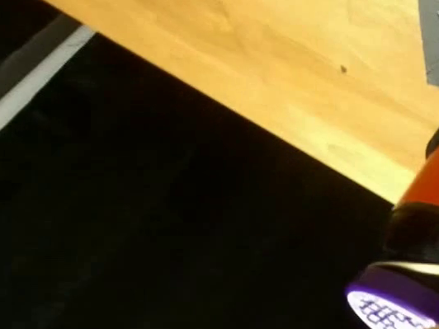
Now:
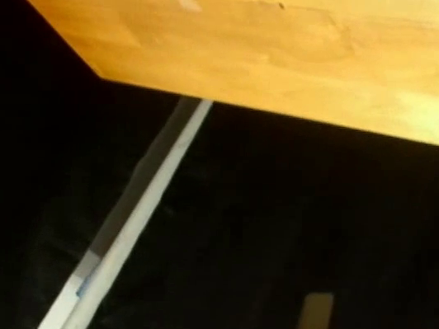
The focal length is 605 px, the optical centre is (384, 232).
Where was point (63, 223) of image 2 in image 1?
out of view
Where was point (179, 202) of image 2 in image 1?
[53, 110]
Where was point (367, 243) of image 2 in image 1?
[245, 215]
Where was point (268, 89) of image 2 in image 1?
[155, 44]
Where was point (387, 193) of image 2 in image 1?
[281, 167]
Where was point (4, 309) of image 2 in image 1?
out of view
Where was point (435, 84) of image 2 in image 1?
[325, 112]
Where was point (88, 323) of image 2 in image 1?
out of view
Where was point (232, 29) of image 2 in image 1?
out of view
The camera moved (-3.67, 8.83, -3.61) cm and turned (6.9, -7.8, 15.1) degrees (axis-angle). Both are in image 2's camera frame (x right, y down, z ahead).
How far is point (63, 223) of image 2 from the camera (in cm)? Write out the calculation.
In image 1: out of view, so can't triangulate
Estimated depth ~ 85.2 cm
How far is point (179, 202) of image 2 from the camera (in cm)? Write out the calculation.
In image 1: (53, 110)
Lens distortion: small
Without the rotation = (53, 110) rotated by (-6.9, 7.8, -15.1) degrees = (145, 262)
Parallax in y = 262 - 202 = 60 px
Pixels from centre = 262 - 232 = 30 px
Depth = (focal length * move down - pixels from centre * move ahead) / parallax = (605 * 8.83 - 30 * (-3.61)) / 60 = (5342.15 - (-108.3)) / 60 = 5450.45 / 60 = 90.8 cm
